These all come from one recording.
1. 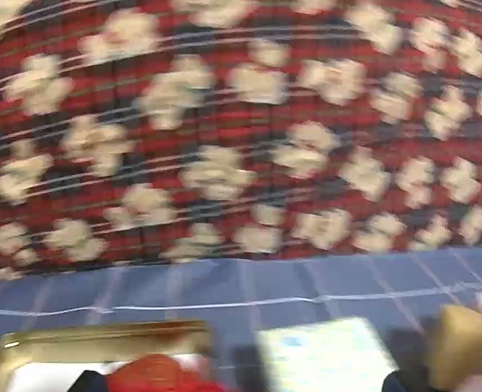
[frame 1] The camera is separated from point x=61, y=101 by 0.33 m.
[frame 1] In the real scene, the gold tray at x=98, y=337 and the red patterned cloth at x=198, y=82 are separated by 0.27 m, point to point.
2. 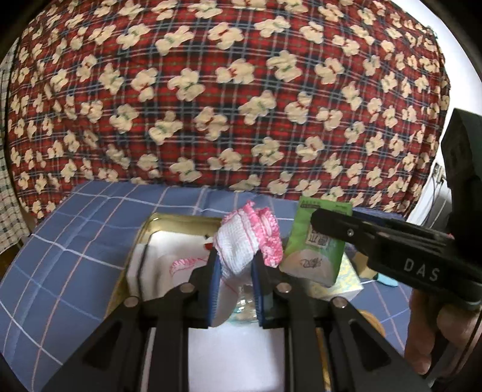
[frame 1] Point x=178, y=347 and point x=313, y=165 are 0.27 m apart.
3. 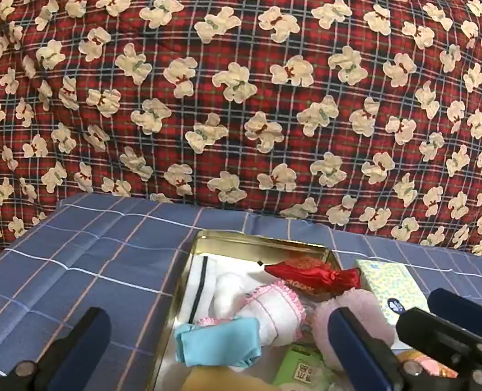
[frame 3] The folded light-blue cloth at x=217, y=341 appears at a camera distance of 0.18 m.
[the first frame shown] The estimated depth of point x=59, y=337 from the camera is 0.24 m.
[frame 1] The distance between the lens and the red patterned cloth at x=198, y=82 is 0.35 m.
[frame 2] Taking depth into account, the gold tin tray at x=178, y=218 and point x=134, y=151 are 0.23 m apart.
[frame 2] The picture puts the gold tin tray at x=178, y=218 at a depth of 0.29 m.
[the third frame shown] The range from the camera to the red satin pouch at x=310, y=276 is 0.29 m.
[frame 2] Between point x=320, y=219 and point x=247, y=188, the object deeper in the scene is point x=247, y=188.
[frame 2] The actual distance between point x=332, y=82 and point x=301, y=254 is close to 0.40 m.
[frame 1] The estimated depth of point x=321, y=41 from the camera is 0.36 m.
